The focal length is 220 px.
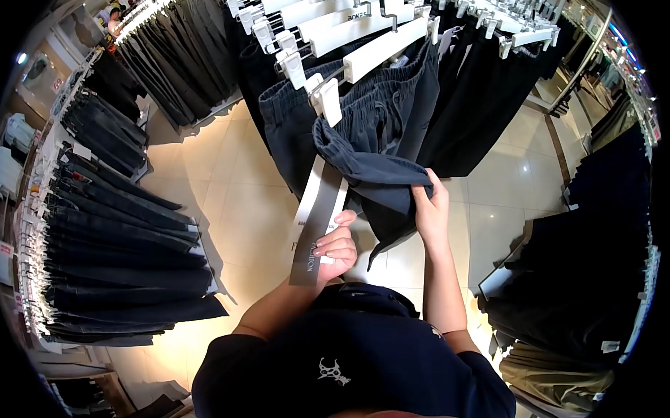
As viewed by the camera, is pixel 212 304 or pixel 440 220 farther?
pixel 212 304

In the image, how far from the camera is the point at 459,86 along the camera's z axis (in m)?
0.451

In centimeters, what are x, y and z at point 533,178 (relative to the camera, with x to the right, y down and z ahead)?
(171.6, -22.7, 131.4)

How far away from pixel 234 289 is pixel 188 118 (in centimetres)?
145.0

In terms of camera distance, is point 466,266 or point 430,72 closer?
point 430,72

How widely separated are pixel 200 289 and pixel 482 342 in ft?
6.687

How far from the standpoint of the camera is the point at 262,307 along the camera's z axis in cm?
34.3

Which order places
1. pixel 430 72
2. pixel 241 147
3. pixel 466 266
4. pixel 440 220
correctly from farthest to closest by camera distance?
1. pixel 241 147
2. pixel 466 266
3. pixel 430 72
4. pixel 440 220

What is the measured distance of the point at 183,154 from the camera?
66.79 inches

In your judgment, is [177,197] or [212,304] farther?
[177,197]

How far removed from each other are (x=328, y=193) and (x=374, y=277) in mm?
1133

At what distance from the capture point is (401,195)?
311 millimetres

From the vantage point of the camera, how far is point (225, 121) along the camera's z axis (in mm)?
1682

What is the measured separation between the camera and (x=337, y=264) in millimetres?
327

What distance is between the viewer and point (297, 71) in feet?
0.794

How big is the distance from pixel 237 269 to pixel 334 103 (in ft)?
4.748

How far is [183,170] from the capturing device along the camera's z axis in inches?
65.08

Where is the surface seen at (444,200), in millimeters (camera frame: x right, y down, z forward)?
(158, -11, 293)

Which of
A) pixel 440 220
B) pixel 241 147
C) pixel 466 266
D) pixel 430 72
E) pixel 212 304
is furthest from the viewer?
pixel 241 147

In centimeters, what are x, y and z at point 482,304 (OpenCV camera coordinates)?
(97.7, 64.7, 113.3)

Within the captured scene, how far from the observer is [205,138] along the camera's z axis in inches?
66.45

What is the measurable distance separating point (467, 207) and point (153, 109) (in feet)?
11.272

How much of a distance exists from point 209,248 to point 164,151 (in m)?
1.231
